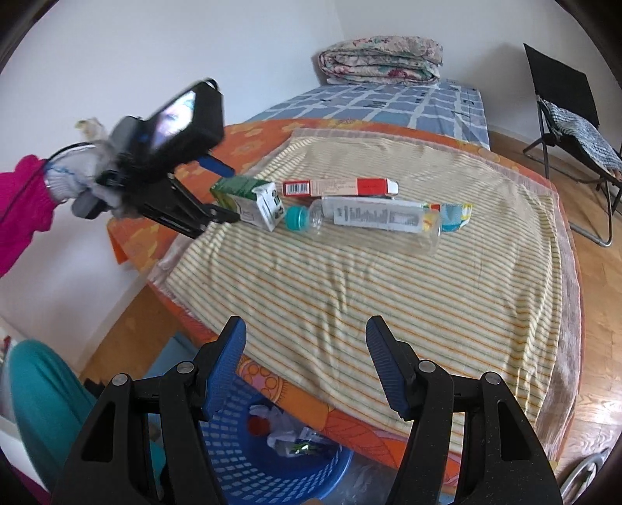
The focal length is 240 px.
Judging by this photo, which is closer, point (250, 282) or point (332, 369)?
point (332, 369)

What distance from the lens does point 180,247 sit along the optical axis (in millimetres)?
365

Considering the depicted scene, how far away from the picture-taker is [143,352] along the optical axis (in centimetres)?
60.6

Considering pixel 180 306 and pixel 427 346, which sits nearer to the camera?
pixel 427 346

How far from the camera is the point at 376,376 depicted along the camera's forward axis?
7.68 inches

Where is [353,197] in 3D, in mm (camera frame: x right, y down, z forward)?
(60, -78, 294)

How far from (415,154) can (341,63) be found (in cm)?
116.3

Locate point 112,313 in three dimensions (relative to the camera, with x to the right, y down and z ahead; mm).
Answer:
(-775, 222, 706)

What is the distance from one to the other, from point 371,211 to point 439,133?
0.464 metres

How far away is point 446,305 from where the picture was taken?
21.8 centimetres

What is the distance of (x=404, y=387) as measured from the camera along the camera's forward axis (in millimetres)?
67

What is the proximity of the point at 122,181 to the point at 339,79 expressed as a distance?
4.842 feet

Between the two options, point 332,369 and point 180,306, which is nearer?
point 332,369

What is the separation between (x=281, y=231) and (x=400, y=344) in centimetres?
26.9

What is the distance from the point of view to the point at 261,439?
1.246 feet

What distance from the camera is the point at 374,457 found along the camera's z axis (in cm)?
15.1

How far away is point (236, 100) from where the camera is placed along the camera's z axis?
2.882 feet
